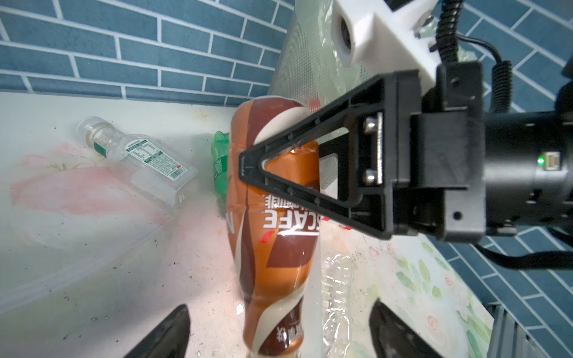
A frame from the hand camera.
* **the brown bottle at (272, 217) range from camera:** 10.8 cm
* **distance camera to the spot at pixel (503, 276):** 50.7 cm
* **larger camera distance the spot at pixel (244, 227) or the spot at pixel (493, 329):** the spot at pixel (493, 329)
